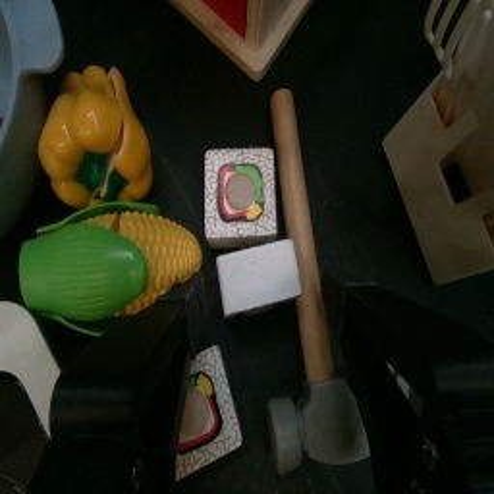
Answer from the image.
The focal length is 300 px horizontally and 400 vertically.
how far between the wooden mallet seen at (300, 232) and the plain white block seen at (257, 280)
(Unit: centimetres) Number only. 4.0
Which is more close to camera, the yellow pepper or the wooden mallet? yellow pepper
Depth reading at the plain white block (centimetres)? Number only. 14.0
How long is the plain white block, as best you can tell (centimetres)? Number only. 3.6
